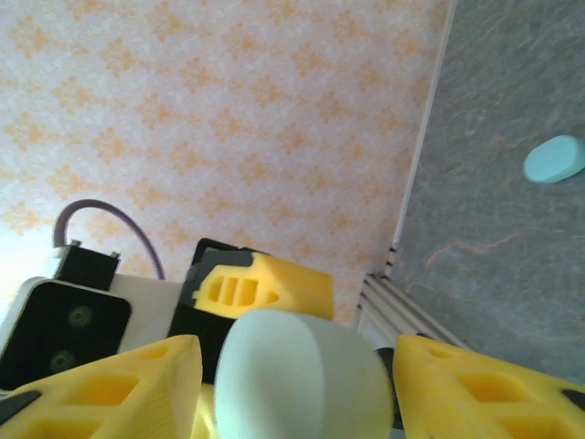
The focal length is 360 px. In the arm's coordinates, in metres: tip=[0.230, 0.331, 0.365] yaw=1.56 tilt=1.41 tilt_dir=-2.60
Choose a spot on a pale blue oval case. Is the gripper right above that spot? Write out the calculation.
Pale blue oval case: pixel (555, 158)
Going straight down, the gripper lands at: (297, 351)
Gap right in the image ≈ -0.098 m, ignoring height (the point only appears right of the landing spot because of the viewpoint)
Gap up in the image ≈ 0.225 m
Image right, in the arm's axes = (cos(yaw), sin(yaw)) = (cos(1.56), sin(1.56)) = (0.011, 1.000)
Image up, in the arm's axes = (-sin(yaw), cos(yaw)) = (-1.000, 0.011)
Move = gap right · image right + gap up · image up = -0.098 · (0.011, 1.000) + 0.225 · (-1.000, 0.011) = (-0.226, -0.096) m
New position = tip + move = (0.230, 0.331) + (-0.226, -0.096) = (0.004, 0.235) m
Length of the move = √((-0.226)² + (-0.096)²) = 0.246 m
Lined up (within 0.02 m)? 0.246 ≥ 0.02, so no
